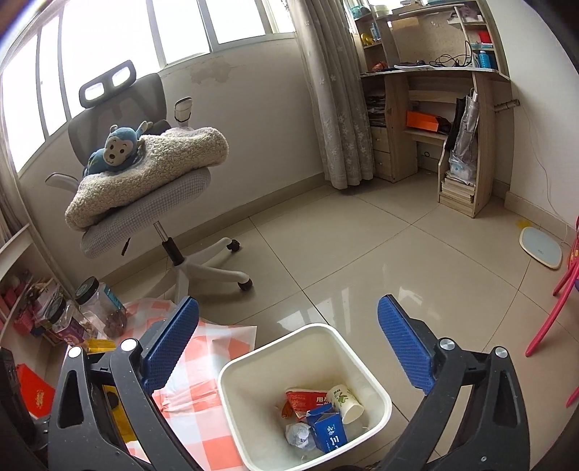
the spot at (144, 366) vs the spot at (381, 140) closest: The spot at (144, 366).
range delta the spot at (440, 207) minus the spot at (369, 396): 684 mm.
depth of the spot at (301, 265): 916 mm.
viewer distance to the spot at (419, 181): 1248 mm.
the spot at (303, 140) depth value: 1358 mm.
